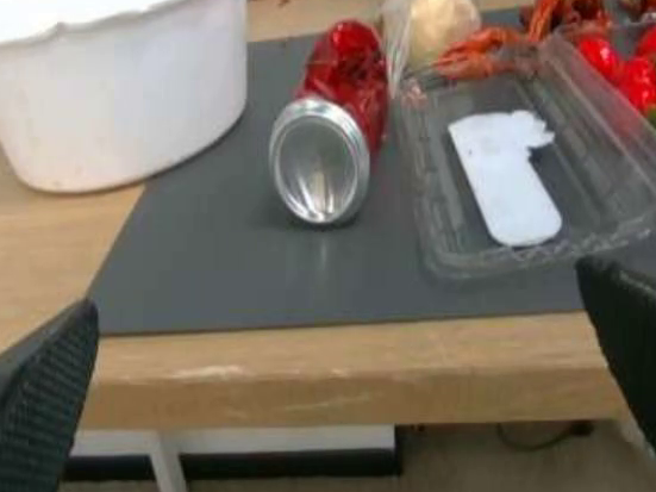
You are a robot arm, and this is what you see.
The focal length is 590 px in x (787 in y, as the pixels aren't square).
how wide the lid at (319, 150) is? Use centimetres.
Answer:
5.4
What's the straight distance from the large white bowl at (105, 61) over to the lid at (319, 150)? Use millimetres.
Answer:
148
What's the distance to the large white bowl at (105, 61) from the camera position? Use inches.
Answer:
14.2
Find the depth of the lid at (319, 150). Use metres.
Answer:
0.309
